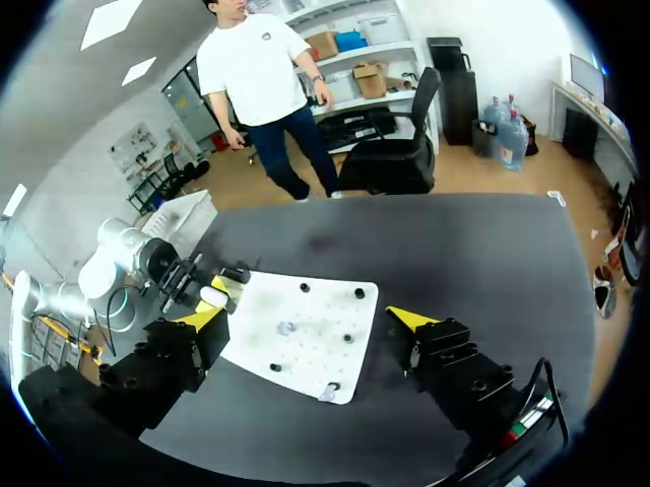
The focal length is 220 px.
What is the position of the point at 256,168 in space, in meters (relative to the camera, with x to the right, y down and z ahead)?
(-0.754, -0.904, 2.705)

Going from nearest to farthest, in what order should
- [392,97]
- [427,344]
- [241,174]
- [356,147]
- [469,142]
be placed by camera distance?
1. [427,344]
2. [356,147]
3. [392,97]
4. [469,142]
5. [241,174]

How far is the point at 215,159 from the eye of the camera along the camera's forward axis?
4049 mm

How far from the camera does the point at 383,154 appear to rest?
31.89 inches

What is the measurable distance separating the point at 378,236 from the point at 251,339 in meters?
0.25

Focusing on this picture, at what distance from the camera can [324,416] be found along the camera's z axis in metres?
0.18

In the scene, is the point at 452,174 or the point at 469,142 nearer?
the point at 452,174

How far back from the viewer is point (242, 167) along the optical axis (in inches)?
116.22

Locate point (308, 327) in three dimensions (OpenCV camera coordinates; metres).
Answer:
(-0.006, 0.118, 0.264)

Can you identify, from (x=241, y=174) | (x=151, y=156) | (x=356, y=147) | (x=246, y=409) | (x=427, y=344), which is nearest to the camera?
(x=427, y=344)

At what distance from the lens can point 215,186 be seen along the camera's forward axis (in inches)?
115.27

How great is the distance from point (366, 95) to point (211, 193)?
2.41 metres

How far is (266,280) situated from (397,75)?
2074mm

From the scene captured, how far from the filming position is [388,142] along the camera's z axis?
1183mm

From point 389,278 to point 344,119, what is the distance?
6.394 ft

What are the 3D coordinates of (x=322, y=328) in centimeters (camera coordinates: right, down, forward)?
(1.2, 11.7, 25.7)

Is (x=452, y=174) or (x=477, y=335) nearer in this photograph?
(x=477, y=335)

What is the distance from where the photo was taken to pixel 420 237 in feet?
0.96

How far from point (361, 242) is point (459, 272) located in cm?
15.7

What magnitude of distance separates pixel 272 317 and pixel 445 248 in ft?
0.88

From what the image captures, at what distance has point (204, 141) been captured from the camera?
13.560 ft

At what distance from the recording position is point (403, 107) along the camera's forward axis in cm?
156.3

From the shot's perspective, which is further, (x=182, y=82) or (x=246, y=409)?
(x=182, y=82)
